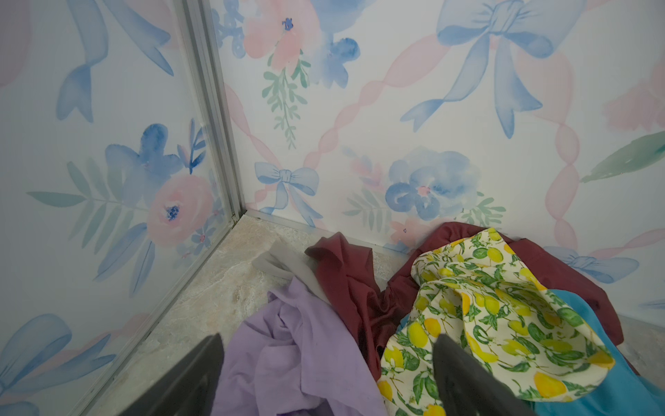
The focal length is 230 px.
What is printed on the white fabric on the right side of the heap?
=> It is covered in yellow lemons with green leaves.
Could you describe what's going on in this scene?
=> Several crumpled cloths in lilac, grey, maroon, turquoise and a fruit print lie in a heap on a pale, stone-like surface. Behind them, white panels painted with pastel flowers, bows and ribbons meet at a corner. Two dark, blurry gripper fingers reach in from the bottom edge.
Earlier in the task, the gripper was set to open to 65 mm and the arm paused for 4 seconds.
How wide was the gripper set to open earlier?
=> 65 mm
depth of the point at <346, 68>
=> 34.0 centimeters
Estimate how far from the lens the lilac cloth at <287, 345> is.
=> 28.3 centimeters
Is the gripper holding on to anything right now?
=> No, it looks empty
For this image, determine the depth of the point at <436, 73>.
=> 31.5 centimeters
